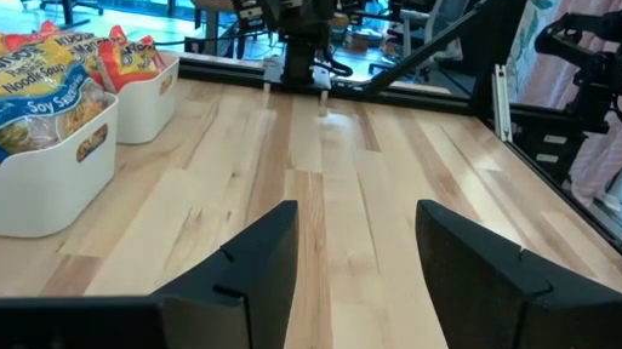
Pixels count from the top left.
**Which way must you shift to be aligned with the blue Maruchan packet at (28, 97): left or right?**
left

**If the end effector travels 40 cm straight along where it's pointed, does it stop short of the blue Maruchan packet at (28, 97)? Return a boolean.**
false

